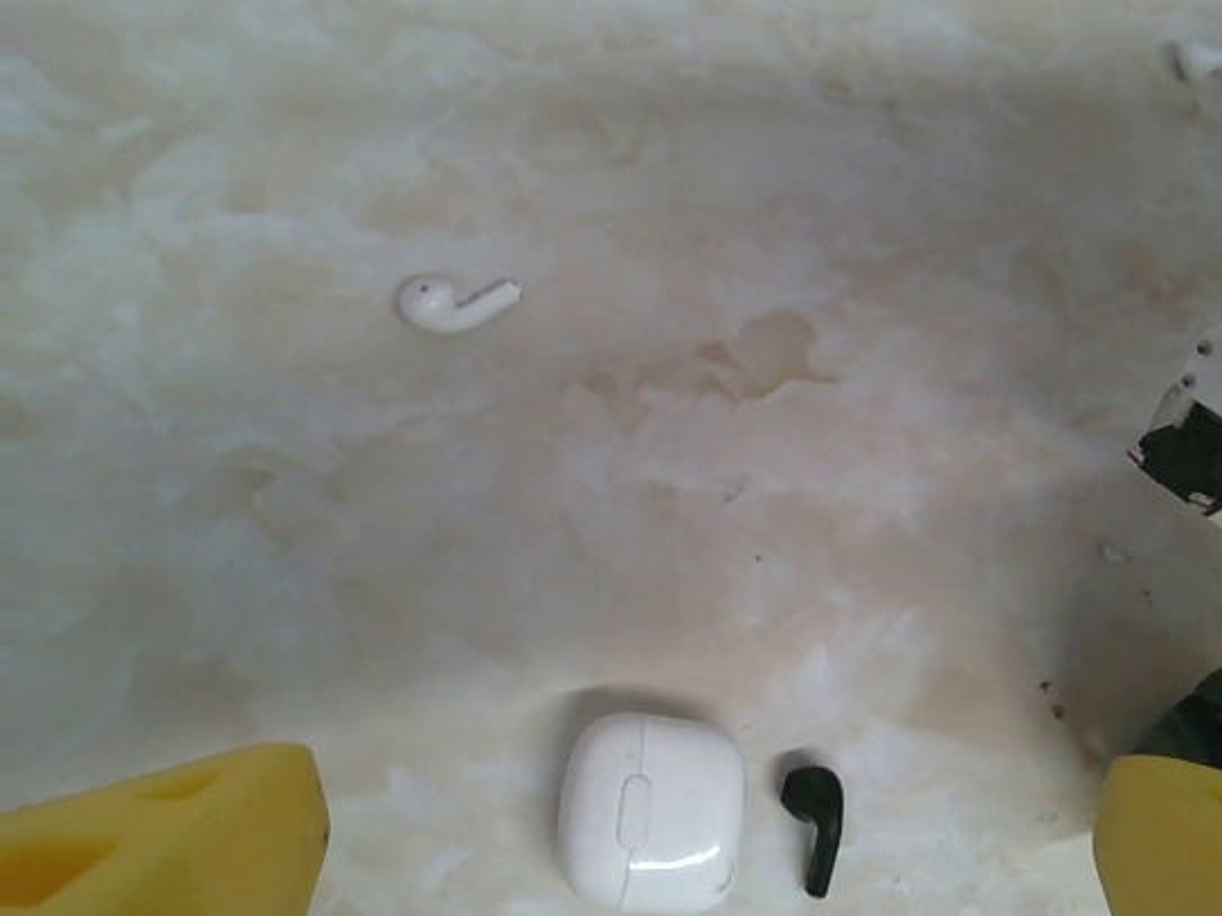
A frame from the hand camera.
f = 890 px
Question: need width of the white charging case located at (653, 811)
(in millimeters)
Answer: It measures about 43mm.

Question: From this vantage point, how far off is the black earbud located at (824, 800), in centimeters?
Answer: Close to 23.3cm.

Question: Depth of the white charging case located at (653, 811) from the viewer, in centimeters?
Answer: The camera is 20.9cm from the white charging case located at (653, 811).

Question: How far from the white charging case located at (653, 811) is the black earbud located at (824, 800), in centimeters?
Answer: Approximately 5.0cm.

